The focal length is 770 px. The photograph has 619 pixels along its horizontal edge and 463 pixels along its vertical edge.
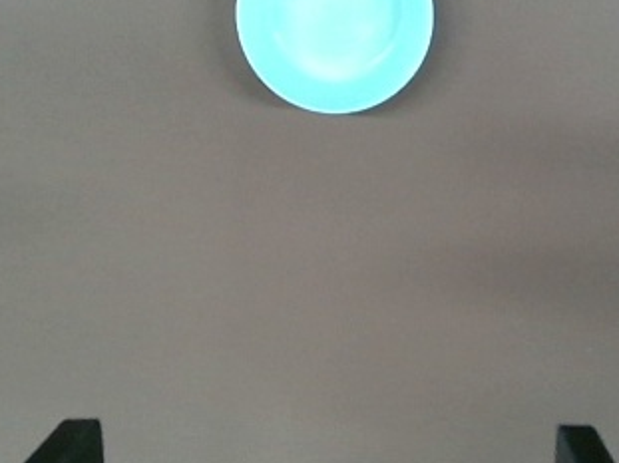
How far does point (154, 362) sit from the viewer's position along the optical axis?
601 mm

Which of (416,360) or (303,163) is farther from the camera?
(416,360)

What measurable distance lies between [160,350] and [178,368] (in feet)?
0.06

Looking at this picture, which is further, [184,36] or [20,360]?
[20,360]

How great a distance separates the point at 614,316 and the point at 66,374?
41.4cm

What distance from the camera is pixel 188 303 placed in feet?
1.91

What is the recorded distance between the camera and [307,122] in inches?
20.79

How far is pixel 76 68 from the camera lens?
1.716 feet

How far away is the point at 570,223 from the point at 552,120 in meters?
0.08

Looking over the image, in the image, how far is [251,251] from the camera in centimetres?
56.4

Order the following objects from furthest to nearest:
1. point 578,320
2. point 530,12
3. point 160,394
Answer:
1. point 160,394
2. point 578,320
3. point 530,12

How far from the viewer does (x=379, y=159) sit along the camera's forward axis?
21.07 inches

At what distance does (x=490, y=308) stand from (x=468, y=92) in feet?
0.54

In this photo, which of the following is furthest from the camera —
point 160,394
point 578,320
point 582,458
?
point 160,394

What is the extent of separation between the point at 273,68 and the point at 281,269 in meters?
0.15

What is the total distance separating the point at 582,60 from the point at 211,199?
0.27 m

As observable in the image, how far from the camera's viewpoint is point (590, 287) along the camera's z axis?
56.1 centimetres

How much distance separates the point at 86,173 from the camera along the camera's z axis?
0.55m

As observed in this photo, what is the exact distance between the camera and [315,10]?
1.634 feet

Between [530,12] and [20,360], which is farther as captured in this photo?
[20,360]

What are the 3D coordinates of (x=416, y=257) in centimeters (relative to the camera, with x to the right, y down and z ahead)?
(7.9, 1.8, 56.0)

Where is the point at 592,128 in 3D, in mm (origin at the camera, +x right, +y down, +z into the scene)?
(198, -72, 518)

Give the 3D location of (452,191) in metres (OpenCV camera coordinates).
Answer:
(0.102, -0.029, 0.540)
